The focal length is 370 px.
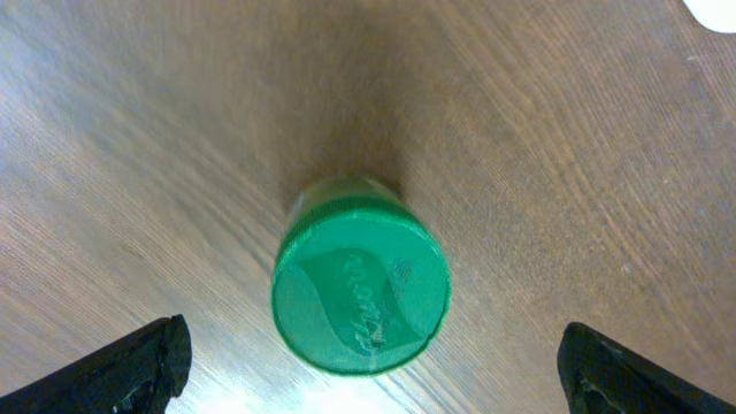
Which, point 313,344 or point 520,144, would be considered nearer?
point 313,344

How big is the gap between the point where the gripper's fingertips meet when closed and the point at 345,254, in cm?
3.8

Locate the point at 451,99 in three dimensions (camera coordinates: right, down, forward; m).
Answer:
(0.047, -0.058, 0.203)

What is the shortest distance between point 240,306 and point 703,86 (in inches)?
11.85

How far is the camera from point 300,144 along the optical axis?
0.198m

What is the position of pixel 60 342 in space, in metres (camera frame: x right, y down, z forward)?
(-0.171, 0.077, 0.208)

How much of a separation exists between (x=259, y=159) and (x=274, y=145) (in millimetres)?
11

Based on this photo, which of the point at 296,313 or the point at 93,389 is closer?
the point at 93,389

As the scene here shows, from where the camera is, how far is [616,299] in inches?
9.79

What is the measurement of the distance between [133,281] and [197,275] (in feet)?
0.111

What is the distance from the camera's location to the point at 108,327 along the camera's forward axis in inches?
8.25

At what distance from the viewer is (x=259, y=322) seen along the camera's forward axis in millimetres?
220

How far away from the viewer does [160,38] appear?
17.8cm

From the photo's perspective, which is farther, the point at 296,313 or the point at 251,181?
the point at 251,181

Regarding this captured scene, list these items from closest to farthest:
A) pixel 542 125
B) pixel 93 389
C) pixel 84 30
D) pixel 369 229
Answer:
pixel 93 389 < pixel 369 229 < pixel 84 30 < pixel 542 125

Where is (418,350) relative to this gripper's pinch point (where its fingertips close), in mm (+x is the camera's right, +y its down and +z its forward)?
(20, 19, 44)

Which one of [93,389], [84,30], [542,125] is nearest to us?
[93,389]

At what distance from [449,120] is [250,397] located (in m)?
0.206

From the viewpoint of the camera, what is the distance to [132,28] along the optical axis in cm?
17.5

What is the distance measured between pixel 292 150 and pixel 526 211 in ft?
0.465

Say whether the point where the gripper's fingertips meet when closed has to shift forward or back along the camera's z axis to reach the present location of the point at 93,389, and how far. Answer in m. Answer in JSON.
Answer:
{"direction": "back", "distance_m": 0.029}

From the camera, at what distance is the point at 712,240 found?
0.810 ft

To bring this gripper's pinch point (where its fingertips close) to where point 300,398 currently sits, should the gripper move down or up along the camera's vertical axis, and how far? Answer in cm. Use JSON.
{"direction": "down", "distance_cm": 8.8}

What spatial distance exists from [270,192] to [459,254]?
117 millimetres

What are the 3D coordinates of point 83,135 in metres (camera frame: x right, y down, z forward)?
(-0.140, -0.035, 0.184)

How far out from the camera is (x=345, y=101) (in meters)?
0.196

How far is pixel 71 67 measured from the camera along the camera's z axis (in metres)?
0.176
